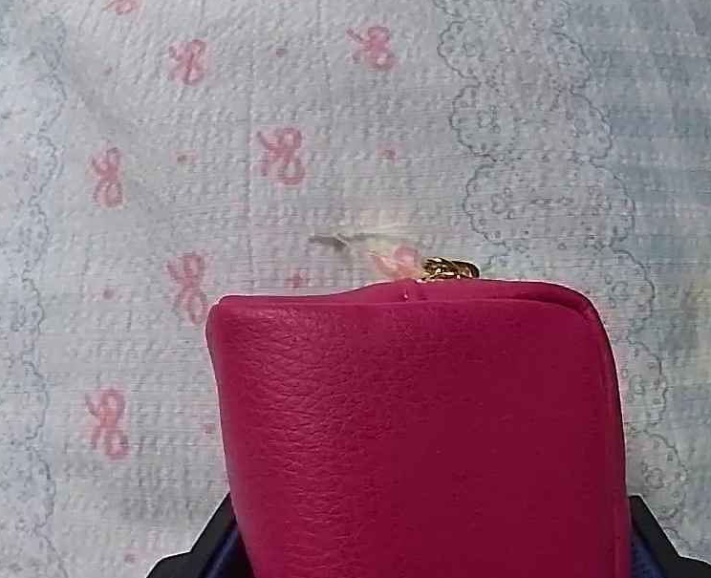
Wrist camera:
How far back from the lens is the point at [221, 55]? About 148mm
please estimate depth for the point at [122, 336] About 129mm
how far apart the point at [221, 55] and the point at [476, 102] About 68mm
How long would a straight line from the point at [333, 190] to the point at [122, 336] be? About 59mm
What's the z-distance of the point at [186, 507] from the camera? About 117mm
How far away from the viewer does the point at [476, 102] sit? About 136mm
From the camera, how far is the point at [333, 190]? About 133mm
